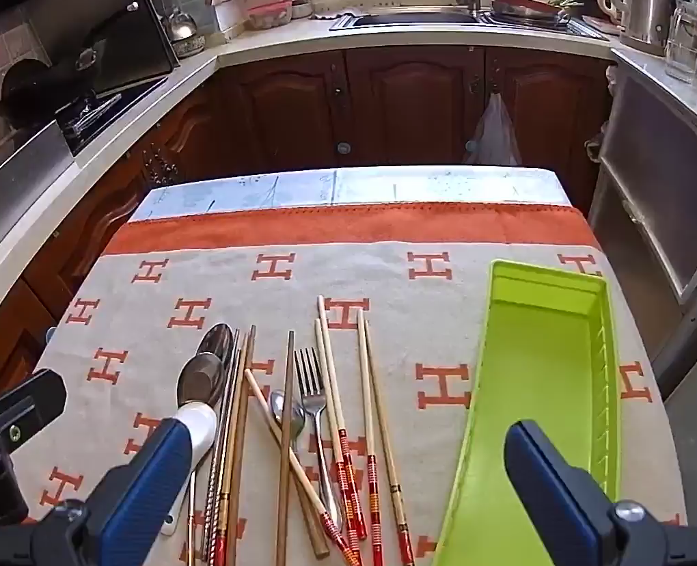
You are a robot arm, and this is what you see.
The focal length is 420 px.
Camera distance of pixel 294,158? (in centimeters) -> 121.2 centimeters
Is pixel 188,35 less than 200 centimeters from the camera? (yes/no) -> Yes
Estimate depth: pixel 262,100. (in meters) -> 1.088 meters
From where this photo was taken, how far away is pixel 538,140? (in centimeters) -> 106.2 centimeters
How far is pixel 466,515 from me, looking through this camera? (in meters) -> 0.257 meters
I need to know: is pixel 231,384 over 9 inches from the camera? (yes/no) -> Yes
